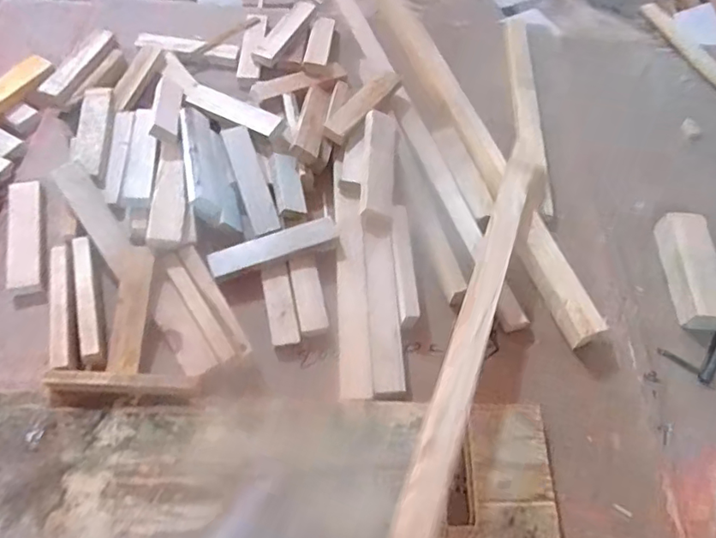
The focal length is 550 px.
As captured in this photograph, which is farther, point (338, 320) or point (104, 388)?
point (338, 320)

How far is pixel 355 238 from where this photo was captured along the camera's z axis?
0.700 m

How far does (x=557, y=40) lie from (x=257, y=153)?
59.8 centimetres

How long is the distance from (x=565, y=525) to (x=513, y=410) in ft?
0.403

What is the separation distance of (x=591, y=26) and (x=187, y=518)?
2309mm

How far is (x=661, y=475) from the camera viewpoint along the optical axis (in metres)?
0.601

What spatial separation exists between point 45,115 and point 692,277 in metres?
0.897

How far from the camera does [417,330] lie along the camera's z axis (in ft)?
2.096

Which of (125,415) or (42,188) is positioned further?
(42,188)

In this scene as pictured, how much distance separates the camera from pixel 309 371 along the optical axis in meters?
0.625

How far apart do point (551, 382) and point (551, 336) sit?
0.181 feet

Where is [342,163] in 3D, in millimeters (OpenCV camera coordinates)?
(-22, -144, 751)

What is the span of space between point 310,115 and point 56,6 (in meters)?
0.491

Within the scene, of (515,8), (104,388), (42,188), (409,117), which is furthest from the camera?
(515,8)

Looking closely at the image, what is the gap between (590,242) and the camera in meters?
0.746

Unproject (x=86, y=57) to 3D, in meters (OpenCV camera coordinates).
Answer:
(-0.413, -0.321, 0.838)

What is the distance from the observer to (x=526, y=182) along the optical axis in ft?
2.366

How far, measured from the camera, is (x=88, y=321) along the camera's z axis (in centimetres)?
60.8

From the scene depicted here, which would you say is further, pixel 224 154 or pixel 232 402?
pixel 224 154

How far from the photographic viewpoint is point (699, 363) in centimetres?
67.2

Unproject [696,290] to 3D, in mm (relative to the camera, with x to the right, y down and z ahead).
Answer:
(419, 27, 683)

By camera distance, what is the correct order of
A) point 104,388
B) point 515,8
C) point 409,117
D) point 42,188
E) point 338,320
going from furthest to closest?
1. point 515,8
2. point 409,117
3. point 42,188
4. point 338,320
5. point 104,388

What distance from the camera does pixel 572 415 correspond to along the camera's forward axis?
618 millimetres
